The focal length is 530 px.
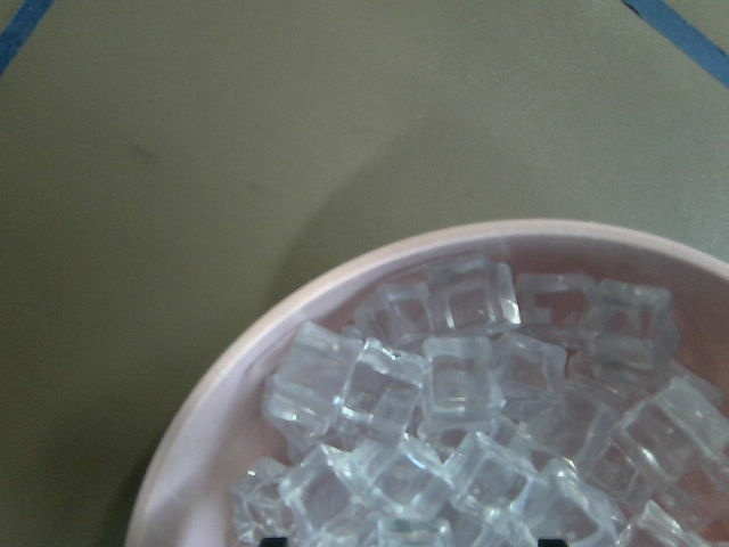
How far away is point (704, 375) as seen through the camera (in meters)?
0.172

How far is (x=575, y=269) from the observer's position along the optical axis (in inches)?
6.25

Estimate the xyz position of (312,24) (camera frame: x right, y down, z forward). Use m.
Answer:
(-0.022, -0.101, 0.216)

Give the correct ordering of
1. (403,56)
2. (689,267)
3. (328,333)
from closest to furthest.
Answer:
(689,267) < (328,333) < (403,56)

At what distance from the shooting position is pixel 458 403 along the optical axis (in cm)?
16.4

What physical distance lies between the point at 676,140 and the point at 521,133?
6.4 centimetres

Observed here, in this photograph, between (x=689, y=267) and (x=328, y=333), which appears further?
(x=328, y=333)

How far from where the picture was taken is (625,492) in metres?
0.169

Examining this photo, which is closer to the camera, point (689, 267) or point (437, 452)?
point (689, 267)

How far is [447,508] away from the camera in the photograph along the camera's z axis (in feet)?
0.531

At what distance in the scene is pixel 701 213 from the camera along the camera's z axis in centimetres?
22.0

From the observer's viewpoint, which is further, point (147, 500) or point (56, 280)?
point (56, 280)

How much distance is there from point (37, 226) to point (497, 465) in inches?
8.10

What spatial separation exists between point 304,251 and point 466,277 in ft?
0.287

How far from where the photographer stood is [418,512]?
16.0cm

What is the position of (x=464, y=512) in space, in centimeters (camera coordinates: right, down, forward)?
(3.0, 7.4, 16.2)

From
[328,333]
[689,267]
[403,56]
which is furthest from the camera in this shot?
[403,56]

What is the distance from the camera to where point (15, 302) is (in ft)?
0.739

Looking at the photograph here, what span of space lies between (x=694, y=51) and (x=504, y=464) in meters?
0.183

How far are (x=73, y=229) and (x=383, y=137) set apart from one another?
136 mm

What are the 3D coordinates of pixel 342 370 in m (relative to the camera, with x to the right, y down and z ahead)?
(-0.007, 0.029, 0.154)

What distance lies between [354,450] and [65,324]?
145 mm

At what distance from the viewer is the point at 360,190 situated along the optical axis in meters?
0.221
